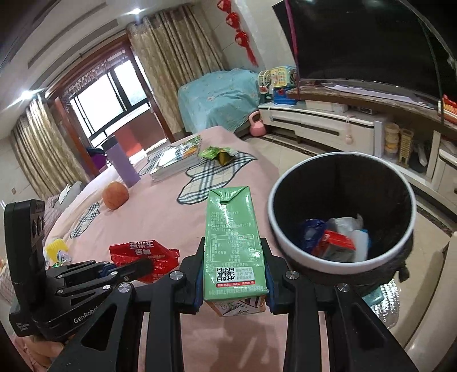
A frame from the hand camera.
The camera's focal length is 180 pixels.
From the look of it, the white-rimmed black bin is 11 in from the camera.
In the real scene, the upright green milk carton at x=231, y=237 and the white-rimmed black bin at x=342, y=211 are separated by 11 in, point to point.
In the comparison between the upright green milk carton and the TV stand, the closer to the camera is the upright green milk carton.
